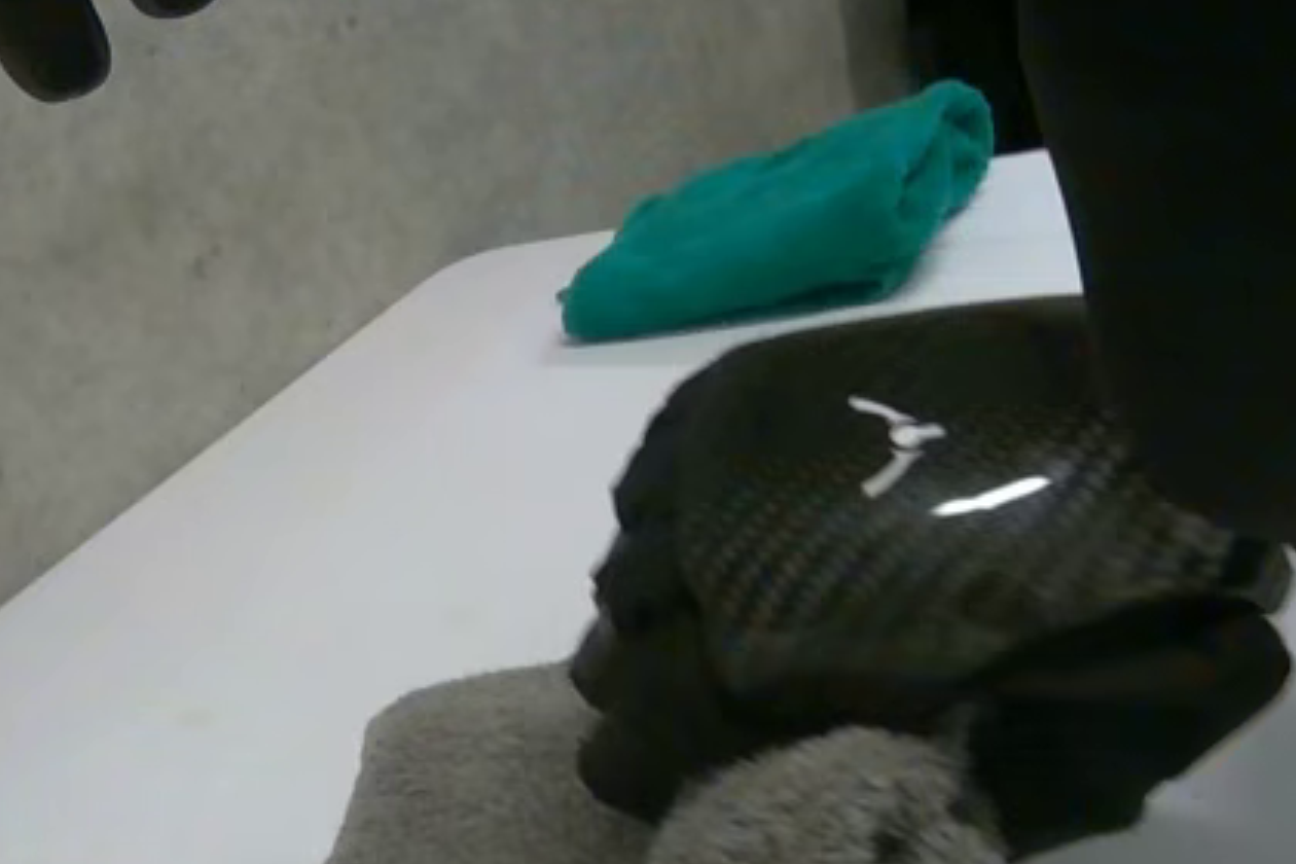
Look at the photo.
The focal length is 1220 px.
[INFO] the green towel estimated length: 0.25 m
